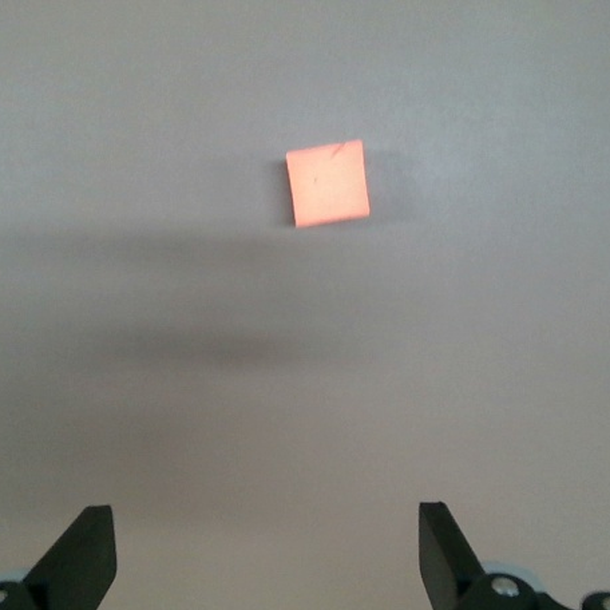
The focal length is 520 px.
**Question:** Could you tell me whether the orange block at 327,174 would fit into a gap 4 cm wide?
**Answer:** nope

